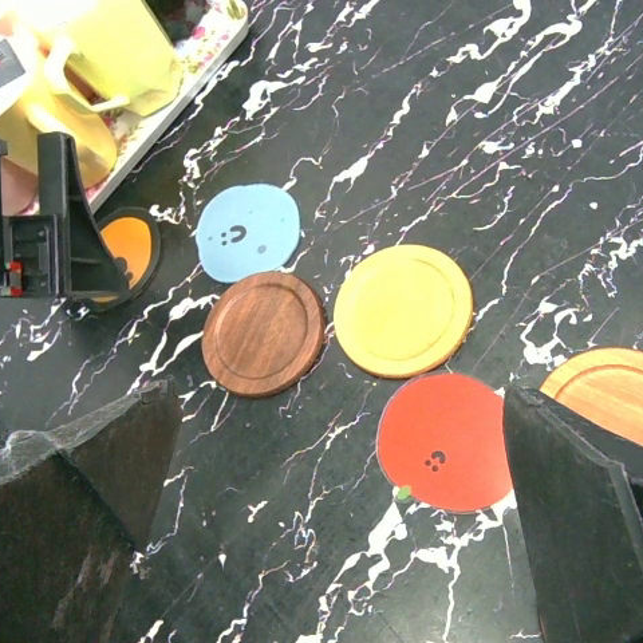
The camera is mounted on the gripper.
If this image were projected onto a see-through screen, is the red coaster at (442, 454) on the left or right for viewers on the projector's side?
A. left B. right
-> B. right
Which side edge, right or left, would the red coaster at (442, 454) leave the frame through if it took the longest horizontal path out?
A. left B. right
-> A. left
